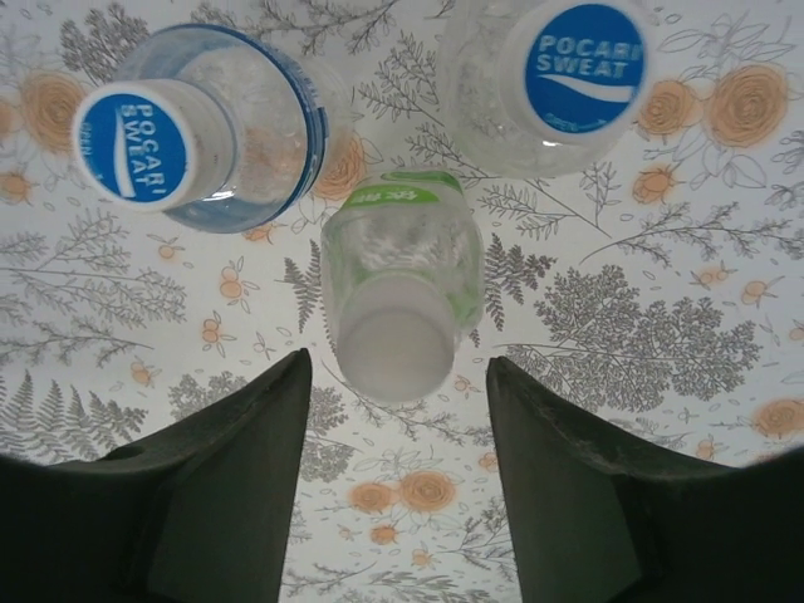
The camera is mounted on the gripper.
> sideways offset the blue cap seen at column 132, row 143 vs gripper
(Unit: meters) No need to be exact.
Left by 0.06 m
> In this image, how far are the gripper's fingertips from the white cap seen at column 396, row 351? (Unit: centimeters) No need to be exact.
Approx. 2 cm
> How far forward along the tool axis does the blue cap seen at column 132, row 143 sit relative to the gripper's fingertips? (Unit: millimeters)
Approx. 17 mm
